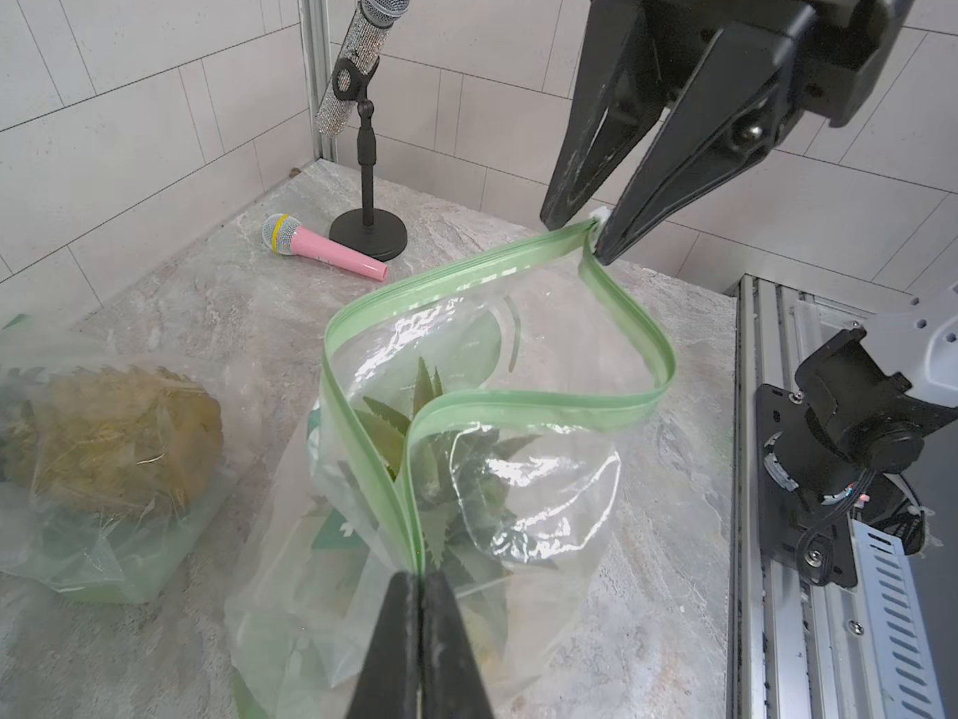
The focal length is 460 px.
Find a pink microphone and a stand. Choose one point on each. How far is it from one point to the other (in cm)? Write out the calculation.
Pink microphone: pixel (286, 235), depth ≈ 60.7 cm
Stand: pixel (369, 229), depth ≈ 66.2 cm
Difference across the image ≈ 10.3 cm
Depth difference = 66.2 - 60.7 = 5.5 cm
Distance = √(difference across the image² + depth difference²) = √(10.3² + 5.5²) = 11.7 cm
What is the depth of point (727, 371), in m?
0.547
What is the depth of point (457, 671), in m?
0.066
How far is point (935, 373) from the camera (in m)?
0.320
